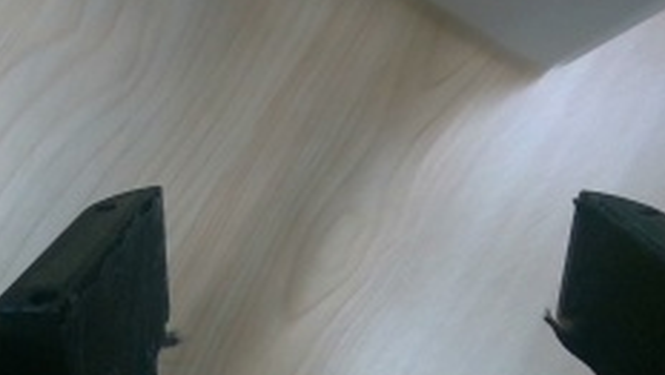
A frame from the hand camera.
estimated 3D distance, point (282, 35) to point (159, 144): 0.06 m
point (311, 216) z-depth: 0.22 m
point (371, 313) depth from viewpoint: 0.22 m
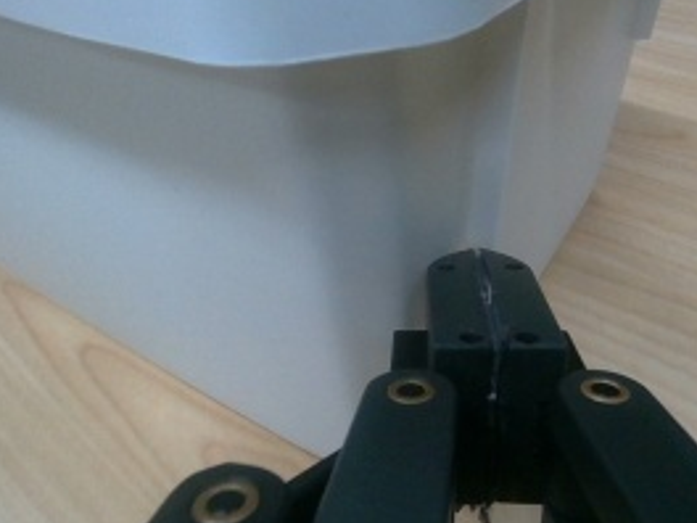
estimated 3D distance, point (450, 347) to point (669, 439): 0.03 m
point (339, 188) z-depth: 0.08 m
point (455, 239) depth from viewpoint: 0.10 m
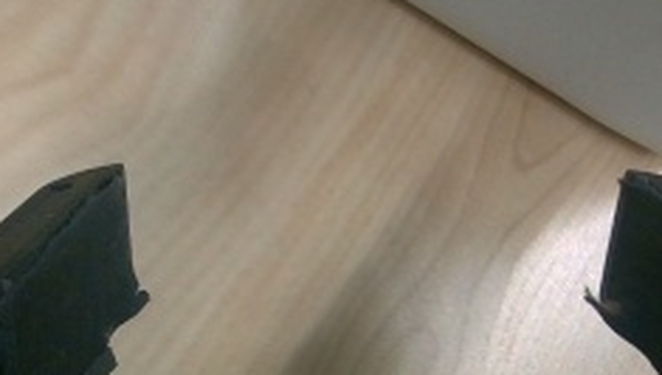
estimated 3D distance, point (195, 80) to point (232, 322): 0.07 m
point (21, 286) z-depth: 0.07 m
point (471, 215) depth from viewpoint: 0.17 m
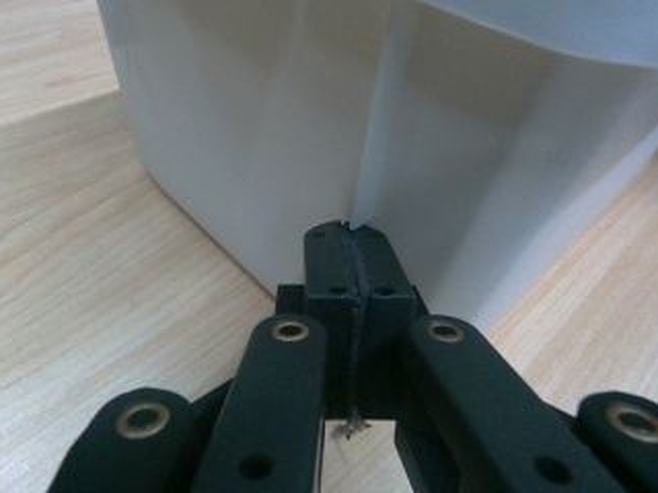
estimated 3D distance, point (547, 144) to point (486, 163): 0.01 m
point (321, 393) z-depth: 0.06 m
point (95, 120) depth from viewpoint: 0.23 m
